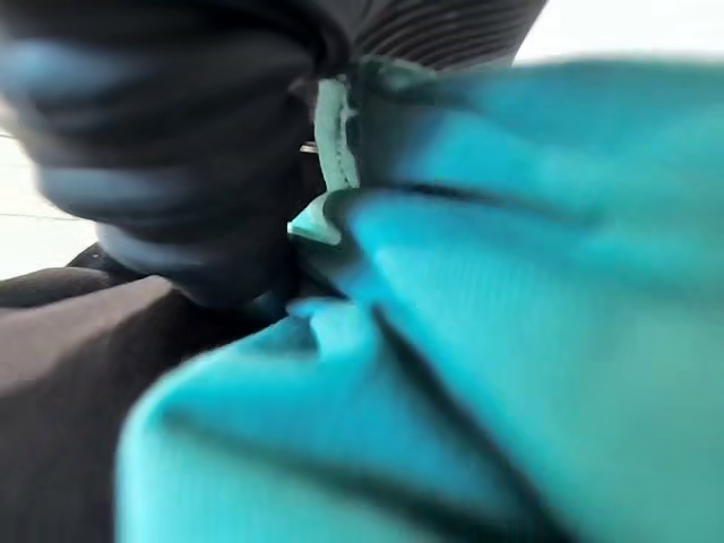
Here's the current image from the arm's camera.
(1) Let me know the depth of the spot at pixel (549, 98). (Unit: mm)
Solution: 70 millimeters or so.
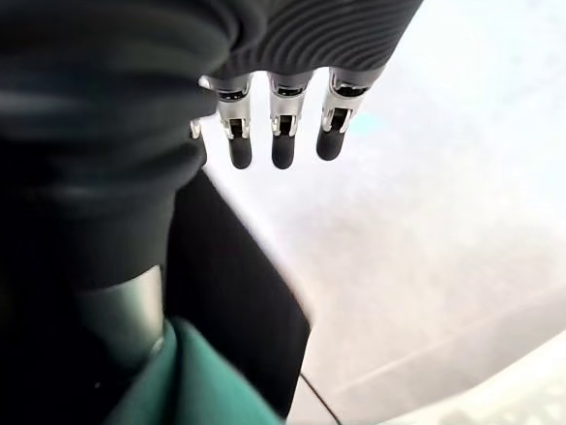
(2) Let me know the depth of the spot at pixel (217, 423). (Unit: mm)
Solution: 58 millimeters or so.
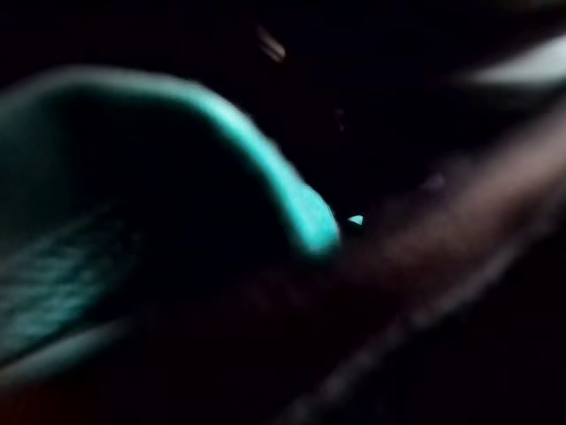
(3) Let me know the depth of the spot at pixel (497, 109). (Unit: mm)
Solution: 74 millimeters or so.
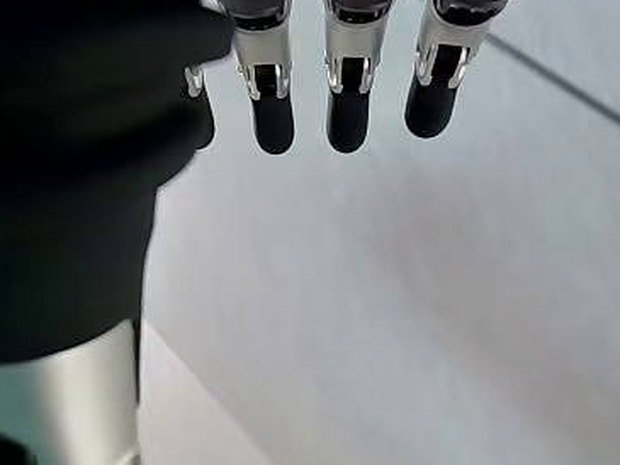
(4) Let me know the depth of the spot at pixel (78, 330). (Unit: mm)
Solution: 58 millimeters or so.
